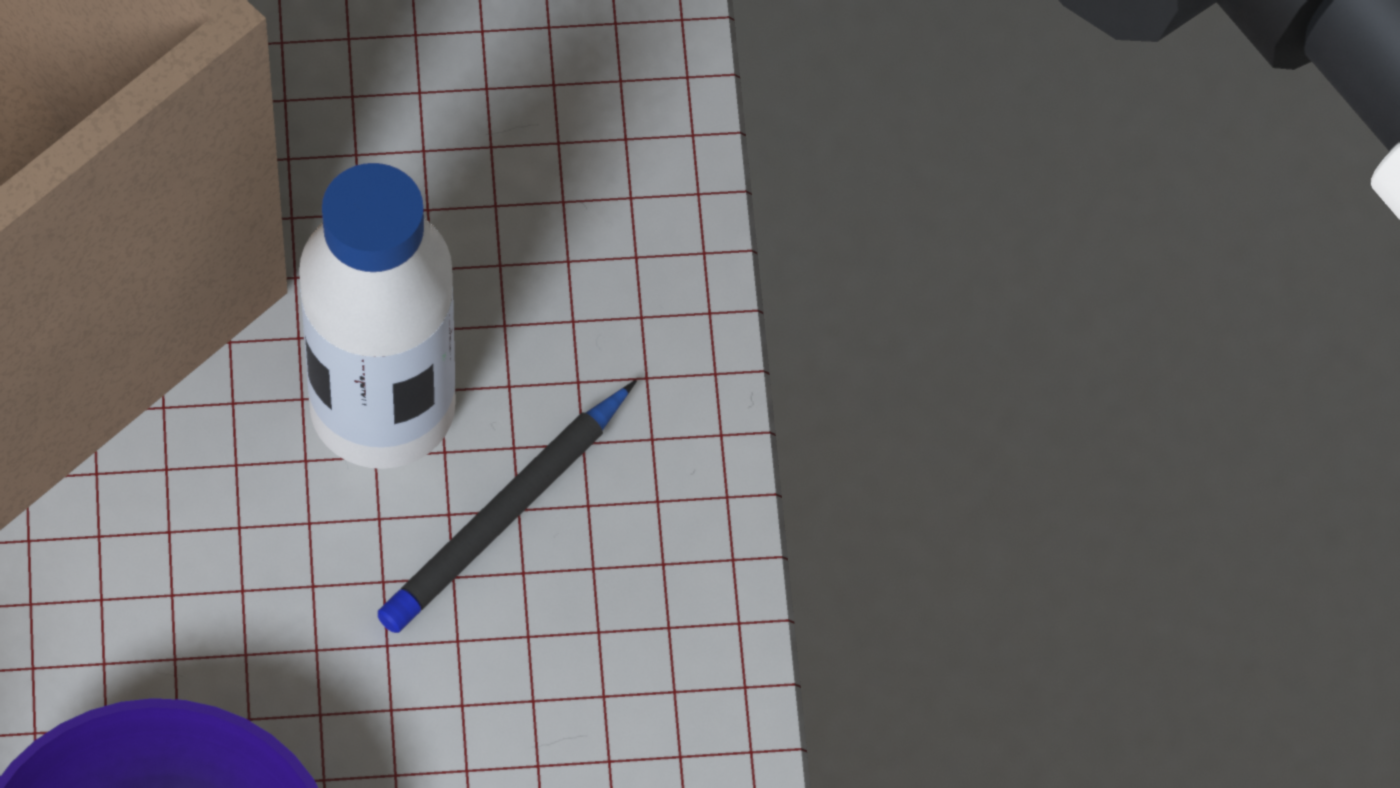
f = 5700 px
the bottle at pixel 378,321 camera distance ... 1.71 meters.
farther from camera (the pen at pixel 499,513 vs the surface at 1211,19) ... The surface at 1211,19.
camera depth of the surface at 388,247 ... 1.68 meters.
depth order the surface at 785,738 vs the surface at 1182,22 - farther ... The surface at 785,738.
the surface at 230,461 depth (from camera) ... 1.79 meters.
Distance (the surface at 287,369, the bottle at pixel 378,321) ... 0.10 meters.
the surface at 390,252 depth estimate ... 1.68 meters.
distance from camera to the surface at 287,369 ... 1.80 meters.
